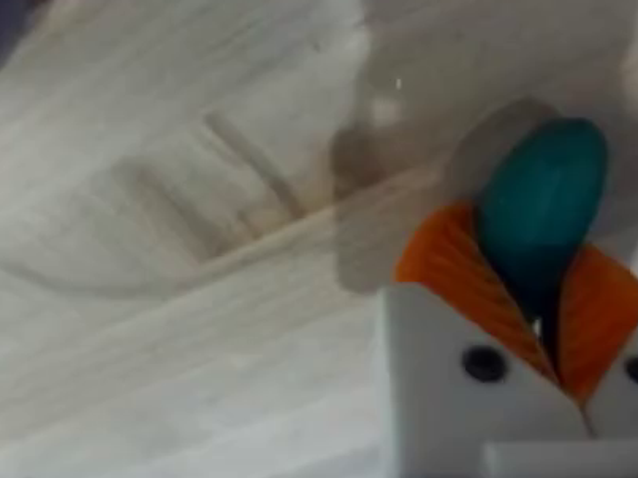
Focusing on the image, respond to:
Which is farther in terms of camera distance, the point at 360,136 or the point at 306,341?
the point at 306,341

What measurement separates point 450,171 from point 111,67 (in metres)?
0.103

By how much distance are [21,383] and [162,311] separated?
0.228 ft

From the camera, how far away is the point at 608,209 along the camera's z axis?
0.596ft

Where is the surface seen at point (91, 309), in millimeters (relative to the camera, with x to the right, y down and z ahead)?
(-81, 25, 211)

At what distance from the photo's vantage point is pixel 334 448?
0.244 m

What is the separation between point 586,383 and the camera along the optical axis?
0.128 m

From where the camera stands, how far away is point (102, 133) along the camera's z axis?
0.581ft

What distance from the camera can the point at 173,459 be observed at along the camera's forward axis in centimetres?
25.1

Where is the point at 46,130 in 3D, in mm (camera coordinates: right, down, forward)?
(-81, -32, 178)

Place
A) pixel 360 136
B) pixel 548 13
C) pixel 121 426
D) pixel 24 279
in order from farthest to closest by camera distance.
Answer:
1. pixel 121 426
2. pixel 24 279
3. pixel 360 136
4. pixel 548 13

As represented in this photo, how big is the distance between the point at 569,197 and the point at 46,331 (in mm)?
186

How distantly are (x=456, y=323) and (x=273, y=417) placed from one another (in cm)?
12.3

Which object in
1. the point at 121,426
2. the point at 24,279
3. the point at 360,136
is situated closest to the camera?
the point at 360,136

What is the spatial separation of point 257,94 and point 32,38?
0.062 m

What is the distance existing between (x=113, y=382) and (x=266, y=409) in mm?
60

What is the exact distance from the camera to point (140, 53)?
0.165 metres

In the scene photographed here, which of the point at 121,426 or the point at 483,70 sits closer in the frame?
the point at 483,70

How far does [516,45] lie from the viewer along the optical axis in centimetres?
15.8

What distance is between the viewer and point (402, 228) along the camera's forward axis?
189 millimetres

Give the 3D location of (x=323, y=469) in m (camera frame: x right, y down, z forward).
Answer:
(0.002, 0.100, 0.251)

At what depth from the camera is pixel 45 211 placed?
0.629 ft

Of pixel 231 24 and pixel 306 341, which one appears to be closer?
pixel 231 24
